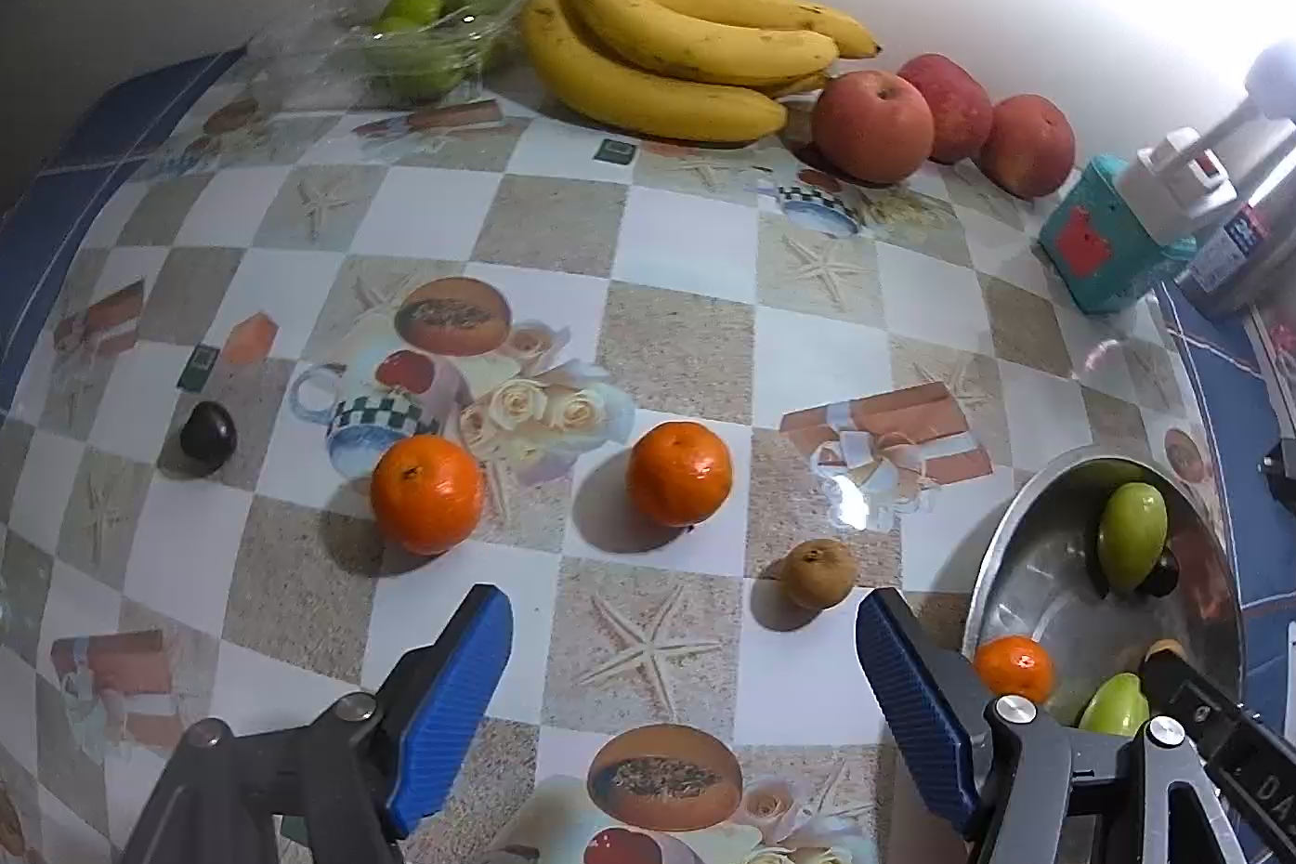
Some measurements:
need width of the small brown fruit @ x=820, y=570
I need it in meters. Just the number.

0.026

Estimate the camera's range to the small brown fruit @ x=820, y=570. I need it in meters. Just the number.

0.186

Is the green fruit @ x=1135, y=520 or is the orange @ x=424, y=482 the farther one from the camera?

green fruit

